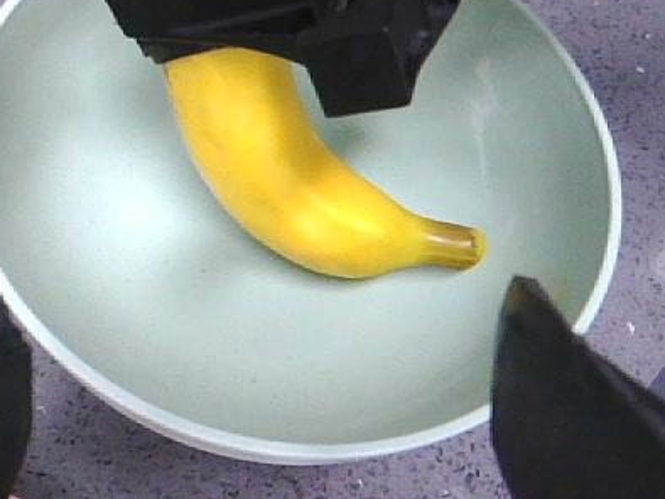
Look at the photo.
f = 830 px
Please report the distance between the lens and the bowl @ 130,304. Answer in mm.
275

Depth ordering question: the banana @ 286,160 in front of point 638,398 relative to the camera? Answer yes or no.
No.

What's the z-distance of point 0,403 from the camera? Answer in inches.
4.0

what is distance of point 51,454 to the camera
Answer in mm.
276

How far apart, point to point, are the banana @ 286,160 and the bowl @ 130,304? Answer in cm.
7.3

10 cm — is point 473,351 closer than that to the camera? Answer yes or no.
No.

